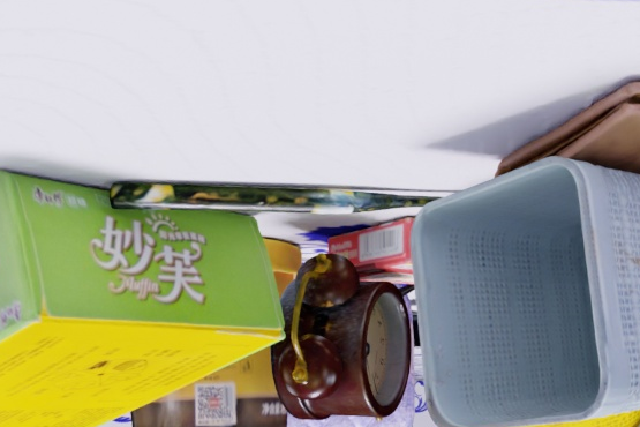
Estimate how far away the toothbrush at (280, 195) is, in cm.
47.6
